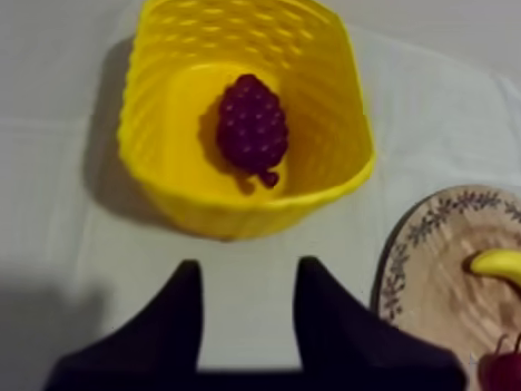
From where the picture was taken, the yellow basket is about 30.6 centimetres away.
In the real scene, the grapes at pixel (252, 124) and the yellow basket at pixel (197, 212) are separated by 12.8 centimetres, point to point.
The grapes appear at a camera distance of 40.0 centimetres.
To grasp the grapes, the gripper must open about 6.9 centimetres.
